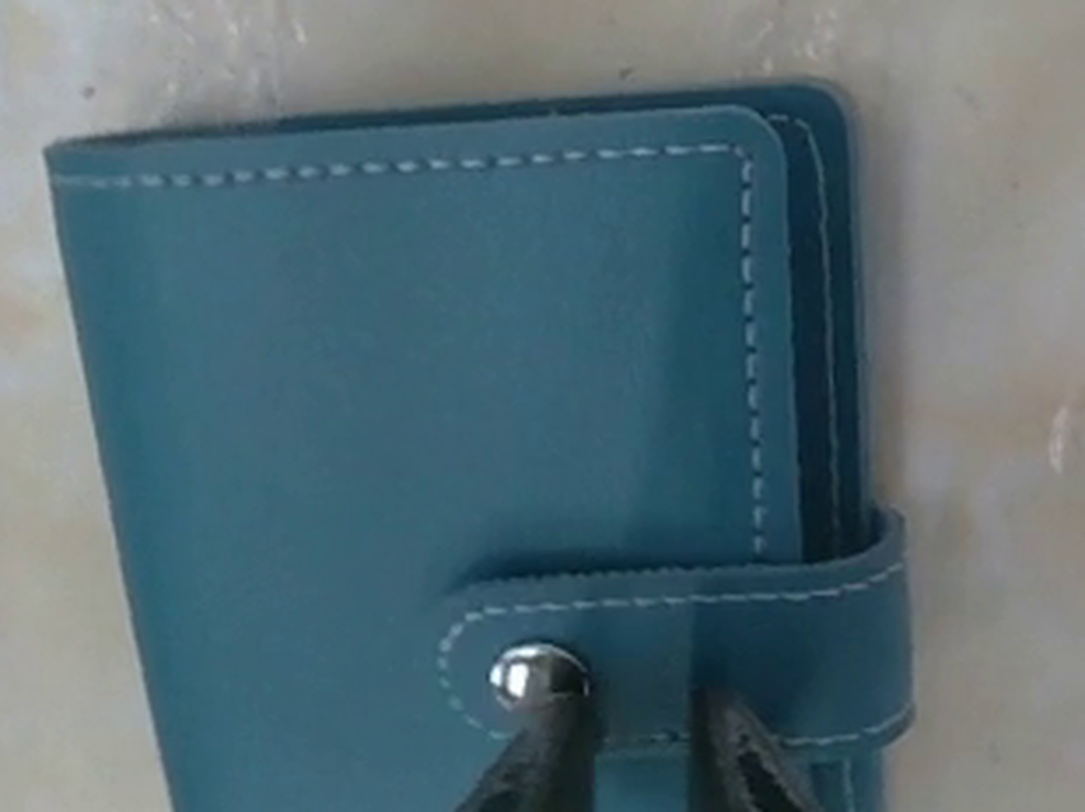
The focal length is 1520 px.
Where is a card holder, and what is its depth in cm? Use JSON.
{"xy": [467, 327], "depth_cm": 14.0}
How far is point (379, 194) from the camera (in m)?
0.14
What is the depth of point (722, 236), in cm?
13.4
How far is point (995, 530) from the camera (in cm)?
15.5
